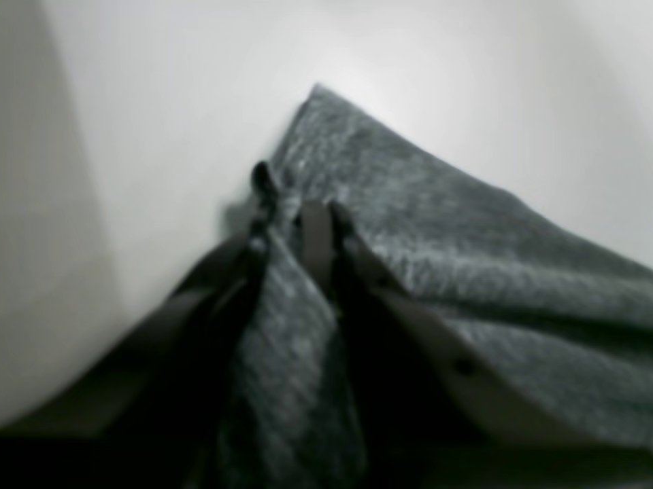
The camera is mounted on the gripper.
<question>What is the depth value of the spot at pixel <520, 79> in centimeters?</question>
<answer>about 16.8 cm</answer>
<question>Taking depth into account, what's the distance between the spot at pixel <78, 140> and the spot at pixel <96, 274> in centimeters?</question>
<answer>about 4.7 cm</answer>
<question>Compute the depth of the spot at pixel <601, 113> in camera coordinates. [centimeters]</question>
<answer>about 17.6 cm</answer>
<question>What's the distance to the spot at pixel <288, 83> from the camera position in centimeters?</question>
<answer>about 14.2 cm</answer>
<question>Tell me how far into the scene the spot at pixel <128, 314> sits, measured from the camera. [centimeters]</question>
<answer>about 12.2 cm</answer>
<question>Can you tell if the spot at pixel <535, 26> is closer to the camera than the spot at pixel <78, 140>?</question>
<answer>no</answer>
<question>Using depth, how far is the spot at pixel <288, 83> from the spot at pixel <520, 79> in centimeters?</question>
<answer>about 10.1 cm</answer>
